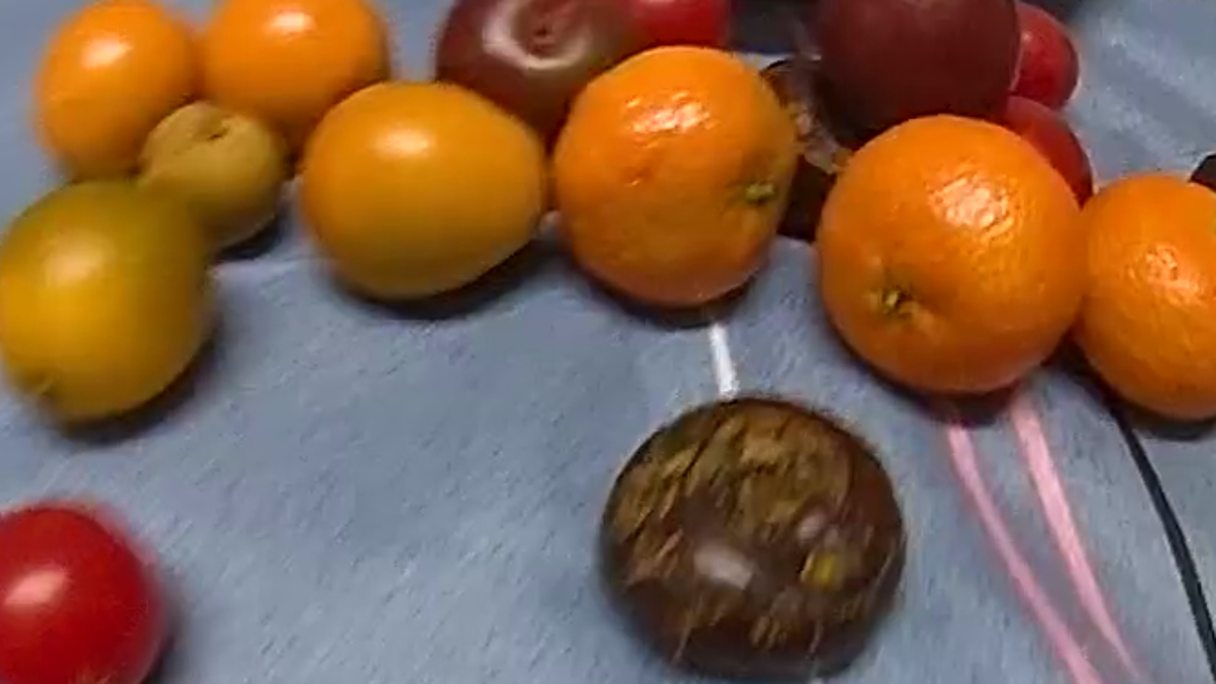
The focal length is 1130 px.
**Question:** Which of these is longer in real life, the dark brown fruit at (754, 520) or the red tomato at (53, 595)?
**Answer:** the dark brown fruit

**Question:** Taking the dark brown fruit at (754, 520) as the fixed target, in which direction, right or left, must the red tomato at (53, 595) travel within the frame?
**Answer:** right

